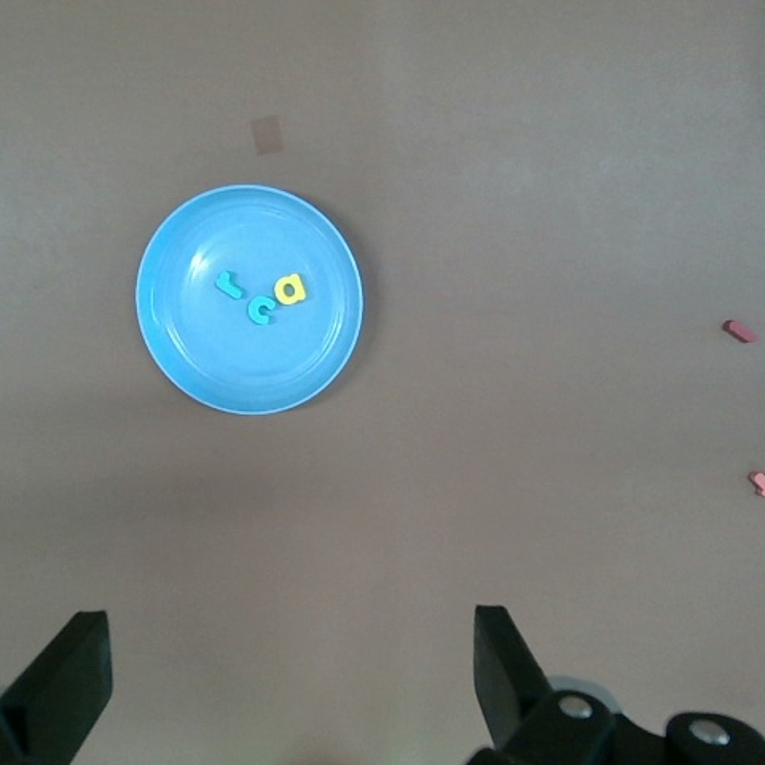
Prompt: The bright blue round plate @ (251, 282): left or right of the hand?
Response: left

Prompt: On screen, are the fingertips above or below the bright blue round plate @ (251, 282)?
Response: below

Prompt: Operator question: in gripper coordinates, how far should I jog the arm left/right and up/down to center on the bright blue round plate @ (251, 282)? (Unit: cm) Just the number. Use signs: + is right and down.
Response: -6.5, -12.3

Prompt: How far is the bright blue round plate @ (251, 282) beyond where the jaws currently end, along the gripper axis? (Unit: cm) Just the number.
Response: 39.8

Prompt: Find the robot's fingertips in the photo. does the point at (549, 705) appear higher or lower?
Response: lower

